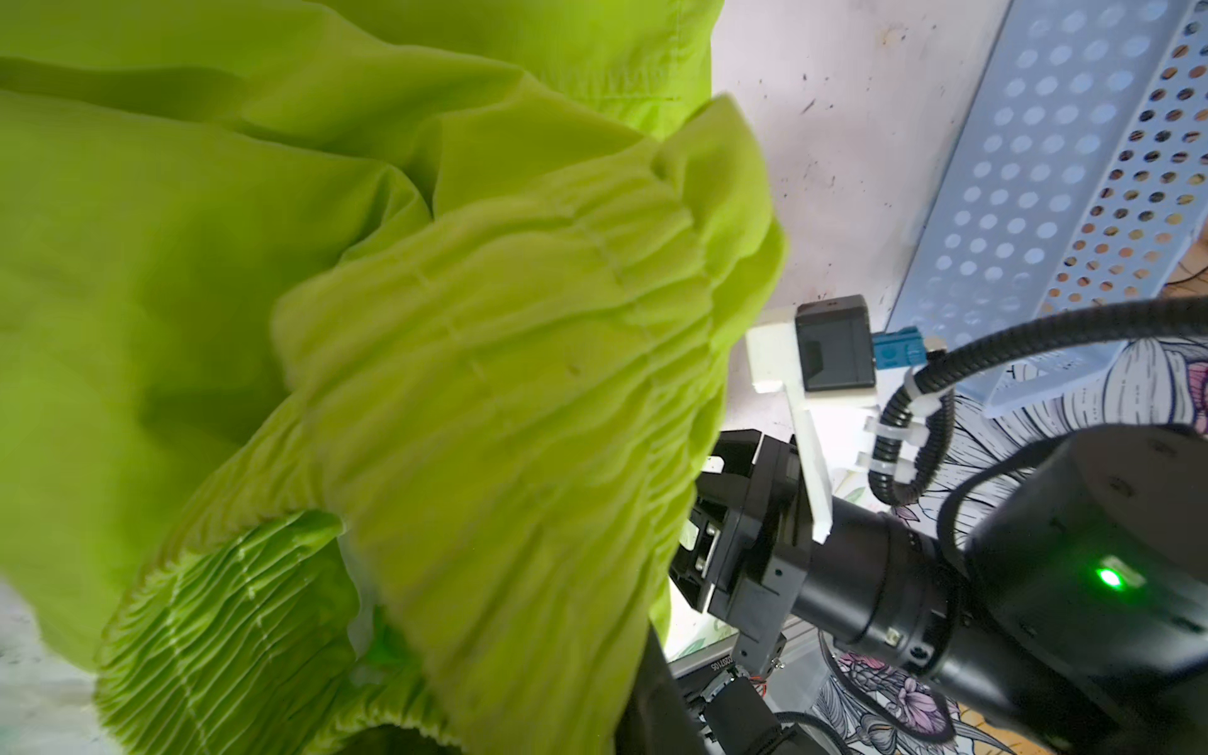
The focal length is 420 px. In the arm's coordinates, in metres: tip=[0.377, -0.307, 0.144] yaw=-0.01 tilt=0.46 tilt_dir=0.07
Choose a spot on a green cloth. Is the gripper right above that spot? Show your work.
Green cloth: pixel (249, 168)
Spot straight below the gripper: (461, 370)
Gap right in the image: about -0.052 m
Gap up in the image: about 0.082 m
Image right, in the arm's axes = (cos(yaw), sin(yaw)) = (cos(-0.01), sin(-0.01)) = (1.000, -0.010)
Image up, in the arm's axes = (-sin(yaw), cos(yaw)) = (0.010, 1.000)
Move = gap right * image right + gap up * image up = -0.052 * (1.000, -0.010) + 0.082 * (0.010, 1.000) = (-0.051, 0.083) m
New position = tip + move = (0.377, -0.307) + (-0.051, 0.083) = (0.326, -0.224) m
Distance to move = sqrt((-0.051)^2 + 0.083^2) = 0.097 m
Lined up (within 0.02 m)? 0.097 >= 0.02, so no
